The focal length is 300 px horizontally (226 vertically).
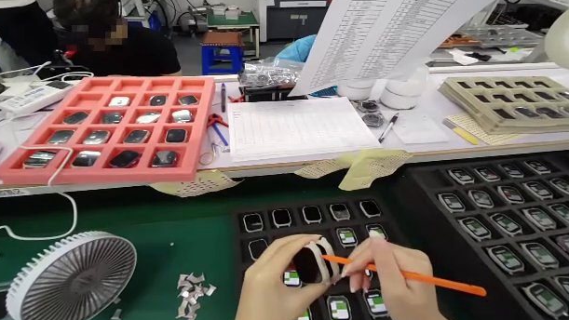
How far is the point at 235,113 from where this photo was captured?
0.672 metres

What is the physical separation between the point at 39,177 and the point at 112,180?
11.2cm

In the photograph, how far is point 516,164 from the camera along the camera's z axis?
29.39 inches

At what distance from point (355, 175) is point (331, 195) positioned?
14.7cm

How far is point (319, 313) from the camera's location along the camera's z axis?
0.612 meters

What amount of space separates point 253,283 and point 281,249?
47 millimetres

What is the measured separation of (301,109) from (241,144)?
196 millimetres

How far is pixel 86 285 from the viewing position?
522mm

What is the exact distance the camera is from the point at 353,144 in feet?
2.004

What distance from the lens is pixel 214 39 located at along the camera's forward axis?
218.0 centimetres

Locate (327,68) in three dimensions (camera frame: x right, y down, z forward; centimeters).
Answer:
(4.3, -12.1, 28.0)

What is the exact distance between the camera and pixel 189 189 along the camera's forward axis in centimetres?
62.3

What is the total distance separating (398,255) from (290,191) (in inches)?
19.37

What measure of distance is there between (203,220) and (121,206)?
0.201 metres

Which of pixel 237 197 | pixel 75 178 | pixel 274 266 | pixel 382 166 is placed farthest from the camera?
pixel 237 197

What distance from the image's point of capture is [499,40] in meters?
1.262

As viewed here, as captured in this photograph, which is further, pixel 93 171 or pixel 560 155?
pixel 560 155

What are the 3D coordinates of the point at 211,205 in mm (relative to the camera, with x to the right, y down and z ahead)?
(-172, 137, 744)

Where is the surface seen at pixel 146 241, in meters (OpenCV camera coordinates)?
(-0.301, 0.227, 0.710)

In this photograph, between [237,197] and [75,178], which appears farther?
[237,197]

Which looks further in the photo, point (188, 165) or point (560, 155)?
point (560, 155)

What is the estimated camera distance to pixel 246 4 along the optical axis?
2.635m

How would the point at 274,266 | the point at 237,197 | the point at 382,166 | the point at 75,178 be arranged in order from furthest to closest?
1. the point at 237,197
2. the point at 382,166
3. the point at 75,178
4. the point at 274,266
